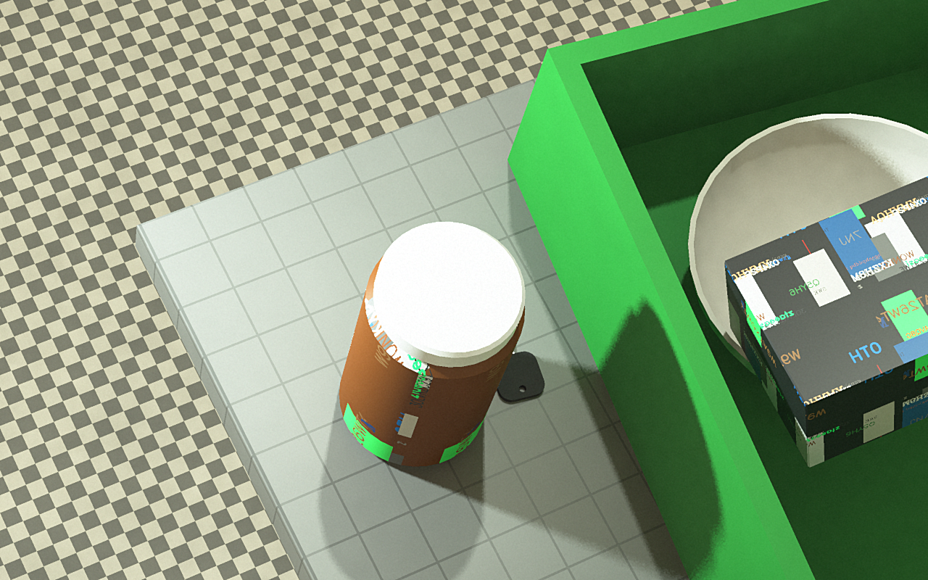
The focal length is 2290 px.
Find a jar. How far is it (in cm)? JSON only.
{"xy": [431, 343], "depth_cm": 108.9}
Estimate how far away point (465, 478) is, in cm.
121.5
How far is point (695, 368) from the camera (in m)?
1.129
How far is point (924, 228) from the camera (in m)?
1.151
